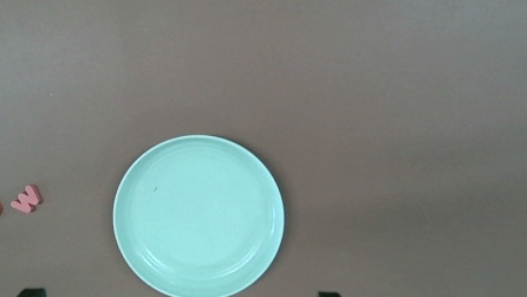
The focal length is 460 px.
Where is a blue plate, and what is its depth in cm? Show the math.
Pixel: (197, 207)
Endpoints: (139, 158), (258, 277)
Span in pixels = √((258 - 139)² + (277 - 158)²) = 168 px
True span ≈ 19.7 cm
Depth = focal length × true span / span in pixels = 460 × 19.7 / 168 = 53.9 cm
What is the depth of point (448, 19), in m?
0.515
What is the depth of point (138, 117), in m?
0.542
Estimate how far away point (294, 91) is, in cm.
53.1
